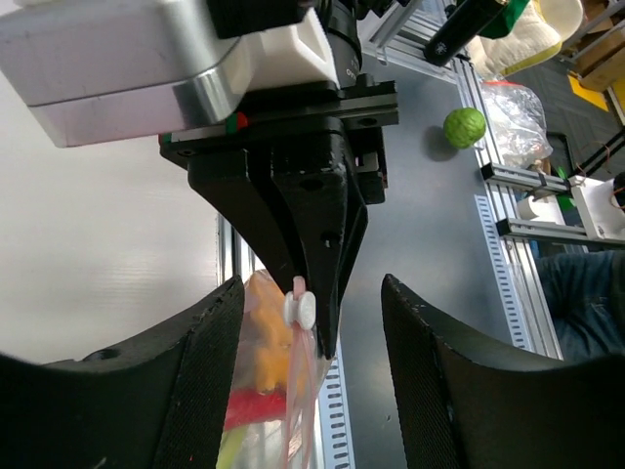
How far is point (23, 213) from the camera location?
0.388 meters

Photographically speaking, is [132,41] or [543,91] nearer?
[132,41]

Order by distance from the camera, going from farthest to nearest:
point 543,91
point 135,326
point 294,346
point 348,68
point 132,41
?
point 543,91, point 135,326, point 294,346, point 348,68, point 132,41

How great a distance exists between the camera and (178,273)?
1.431 ft

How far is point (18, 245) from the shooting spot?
37.6cm

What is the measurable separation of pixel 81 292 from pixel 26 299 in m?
0.045

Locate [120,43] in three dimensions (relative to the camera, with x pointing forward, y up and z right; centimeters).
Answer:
(6.6, 3.4, -3.4)

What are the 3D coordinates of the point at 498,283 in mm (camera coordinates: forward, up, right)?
(674, -82, 324)

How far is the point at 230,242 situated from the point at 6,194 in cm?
23.5

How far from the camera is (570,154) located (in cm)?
269.7

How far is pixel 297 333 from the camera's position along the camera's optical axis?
169 millimetres

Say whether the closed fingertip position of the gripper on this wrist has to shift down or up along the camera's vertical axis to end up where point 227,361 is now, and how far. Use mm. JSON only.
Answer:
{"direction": "down", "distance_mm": 21}

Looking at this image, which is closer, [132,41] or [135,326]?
[132,41]

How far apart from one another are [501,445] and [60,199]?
0.468 metres

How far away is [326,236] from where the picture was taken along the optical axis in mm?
149

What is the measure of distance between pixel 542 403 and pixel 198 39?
7.8 centimetres

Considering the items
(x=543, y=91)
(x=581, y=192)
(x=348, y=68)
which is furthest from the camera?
(x=543, y=91)

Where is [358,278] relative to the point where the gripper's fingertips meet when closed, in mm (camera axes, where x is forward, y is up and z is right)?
(394, -41, 63)

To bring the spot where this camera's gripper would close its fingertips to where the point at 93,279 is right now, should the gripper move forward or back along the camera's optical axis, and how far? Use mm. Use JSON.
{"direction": "forward", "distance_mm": 246}

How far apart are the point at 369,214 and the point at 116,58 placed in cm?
53.9

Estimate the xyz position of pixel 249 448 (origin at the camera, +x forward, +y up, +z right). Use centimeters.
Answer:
(40.6, -22.7, -7.1)

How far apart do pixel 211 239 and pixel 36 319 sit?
0.191 m

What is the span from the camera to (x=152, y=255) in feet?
1.413

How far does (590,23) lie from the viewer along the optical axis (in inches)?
120.44

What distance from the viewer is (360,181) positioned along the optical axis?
0.566ft

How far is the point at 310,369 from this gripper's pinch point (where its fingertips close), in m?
0.047

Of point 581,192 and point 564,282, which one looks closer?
point 581,192
